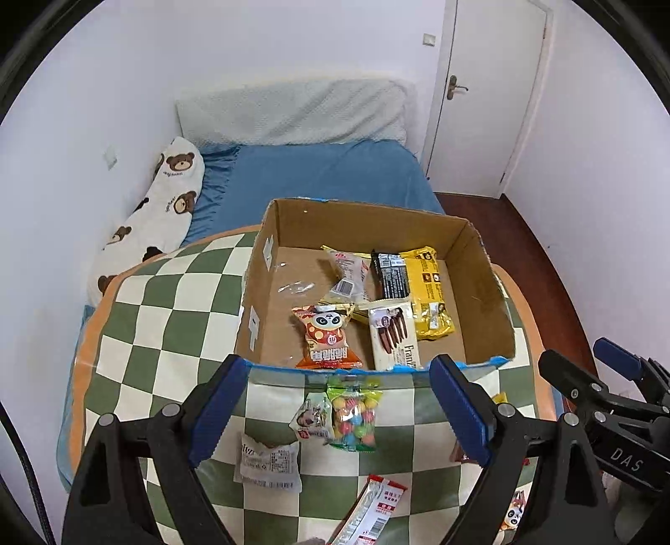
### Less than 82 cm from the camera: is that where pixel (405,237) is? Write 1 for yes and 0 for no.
1

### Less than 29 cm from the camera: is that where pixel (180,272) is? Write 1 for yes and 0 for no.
0

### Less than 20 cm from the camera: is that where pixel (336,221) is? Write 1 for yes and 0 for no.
0

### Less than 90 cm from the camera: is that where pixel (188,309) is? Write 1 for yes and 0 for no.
1

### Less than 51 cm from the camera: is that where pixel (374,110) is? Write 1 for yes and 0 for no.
0

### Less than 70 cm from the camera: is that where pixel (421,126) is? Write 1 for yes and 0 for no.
0

